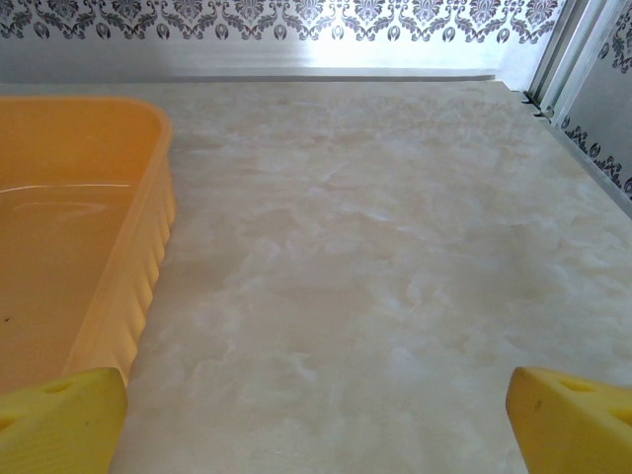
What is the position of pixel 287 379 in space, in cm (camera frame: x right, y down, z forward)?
(-1.3, 6.6, 18.5)

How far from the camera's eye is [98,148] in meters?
0.254

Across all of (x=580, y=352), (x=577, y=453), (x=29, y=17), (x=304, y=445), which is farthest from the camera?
(x=29, y=17)

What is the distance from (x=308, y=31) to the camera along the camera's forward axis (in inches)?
15.79

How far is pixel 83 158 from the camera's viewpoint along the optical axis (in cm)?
25.7

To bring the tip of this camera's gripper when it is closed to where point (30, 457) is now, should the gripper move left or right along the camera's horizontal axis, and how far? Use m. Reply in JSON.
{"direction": "left", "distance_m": 0.048}

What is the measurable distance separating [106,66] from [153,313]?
33.3 centimetres

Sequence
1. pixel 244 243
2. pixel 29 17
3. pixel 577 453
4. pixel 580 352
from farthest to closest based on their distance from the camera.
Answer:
pixel 29 17 → pixel 244 243 → pixel 580 352 → pixel 577 453

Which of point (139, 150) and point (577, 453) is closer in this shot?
point (577, 453)

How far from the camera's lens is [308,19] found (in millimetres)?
393

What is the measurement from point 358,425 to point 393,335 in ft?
0.165

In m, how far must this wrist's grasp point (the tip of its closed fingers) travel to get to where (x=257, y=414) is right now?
0.094

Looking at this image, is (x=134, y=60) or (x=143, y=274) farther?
(x=134, y=60)

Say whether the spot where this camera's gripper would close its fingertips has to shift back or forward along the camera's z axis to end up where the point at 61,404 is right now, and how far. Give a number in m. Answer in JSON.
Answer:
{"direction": "back", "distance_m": 0.022}

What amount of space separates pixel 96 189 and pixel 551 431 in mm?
284

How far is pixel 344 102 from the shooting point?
0.385 m

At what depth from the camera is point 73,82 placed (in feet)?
1.378

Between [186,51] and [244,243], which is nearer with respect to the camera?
[244,243]

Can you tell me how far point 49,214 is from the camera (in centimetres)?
25.2

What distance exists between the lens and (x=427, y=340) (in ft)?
0.662

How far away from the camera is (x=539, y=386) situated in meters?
0.082

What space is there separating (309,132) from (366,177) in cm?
7.8

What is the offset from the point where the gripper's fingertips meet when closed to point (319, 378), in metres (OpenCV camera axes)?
(0.001, 0.030, 0.092)

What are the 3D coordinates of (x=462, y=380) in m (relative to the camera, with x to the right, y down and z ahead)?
(0.071, 0.067, 0.186)

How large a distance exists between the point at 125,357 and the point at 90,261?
89mm

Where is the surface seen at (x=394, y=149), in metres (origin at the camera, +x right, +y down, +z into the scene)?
(0.066, -0.077, 0.328)

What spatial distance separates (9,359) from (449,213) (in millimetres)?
267
